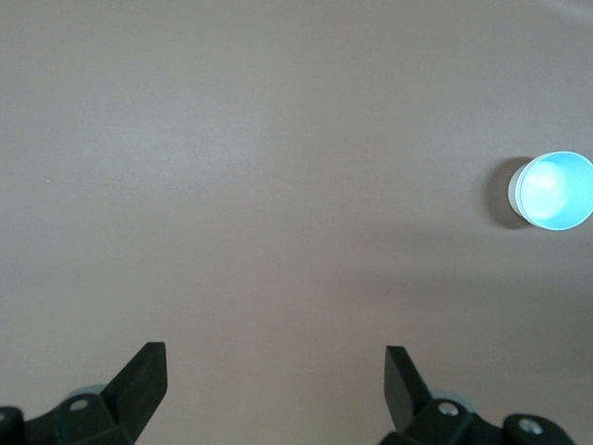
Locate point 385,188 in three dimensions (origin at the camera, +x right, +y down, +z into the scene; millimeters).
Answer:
(147, -57, 617)

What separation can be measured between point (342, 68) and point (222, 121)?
213 millimetres

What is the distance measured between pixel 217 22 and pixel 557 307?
0.743 meters

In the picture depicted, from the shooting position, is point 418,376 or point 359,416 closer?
point 418,376

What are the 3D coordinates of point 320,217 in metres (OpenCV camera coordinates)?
(0.041, -0.009, 0.624)

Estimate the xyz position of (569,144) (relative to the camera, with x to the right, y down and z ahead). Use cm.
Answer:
(44.8, -12.8, 60.2)

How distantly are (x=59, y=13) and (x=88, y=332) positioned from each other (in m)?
0.533

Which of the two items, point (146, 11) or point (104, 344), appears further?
point (104, 344)

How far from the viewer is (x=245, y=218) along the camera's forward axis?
2.058ft

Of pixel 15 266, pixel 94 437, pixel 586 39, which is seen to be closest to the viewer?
pixel 94 437

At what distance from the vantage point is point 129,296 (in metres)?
0.645

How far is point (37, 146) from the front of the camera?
624mm

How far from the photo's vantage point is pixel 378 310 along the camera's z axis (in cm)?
63.7

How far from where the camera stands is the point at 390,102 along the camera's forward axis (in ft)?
1.982

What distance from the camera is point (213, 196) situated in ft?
2.051

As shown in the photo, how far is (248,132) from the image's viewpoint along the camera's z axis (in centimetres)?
61.4

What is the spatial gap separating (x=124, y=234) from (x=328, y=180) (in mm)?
359

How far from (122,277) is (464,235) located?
59.0cm

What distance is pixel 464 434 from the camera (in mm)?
96

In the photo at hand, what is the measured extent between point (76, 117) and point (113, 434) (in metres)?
0.657

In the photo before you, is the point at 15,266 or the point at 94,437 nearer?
the point at 94,437

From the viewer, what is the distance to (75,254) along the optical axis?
2.100 ft

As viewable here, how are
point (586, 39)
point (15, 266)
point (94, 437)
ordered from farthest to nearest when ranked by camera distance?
point (15, 266) > point (586, 39) > point (94, 437)
